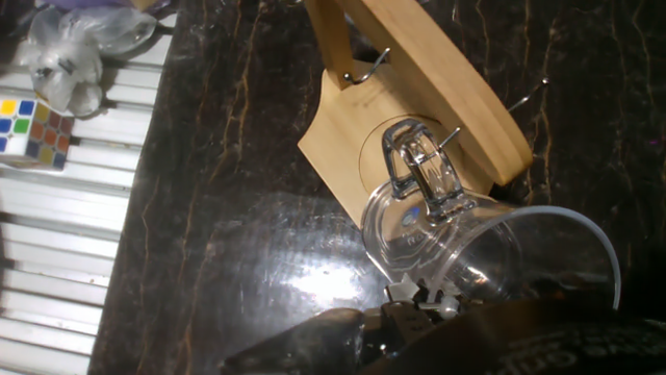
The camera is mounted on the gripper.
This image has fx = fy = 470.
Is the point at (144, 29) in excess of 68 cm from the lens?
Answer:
no
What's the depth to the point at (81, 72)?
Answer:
That's 46.1 cm.
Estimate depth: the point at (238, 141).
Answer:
It's 47.1 cm away.
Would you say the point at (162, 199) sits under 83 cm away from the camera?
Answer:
yes
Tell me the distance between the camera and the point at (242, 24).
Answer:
Close to 50.0 cm.
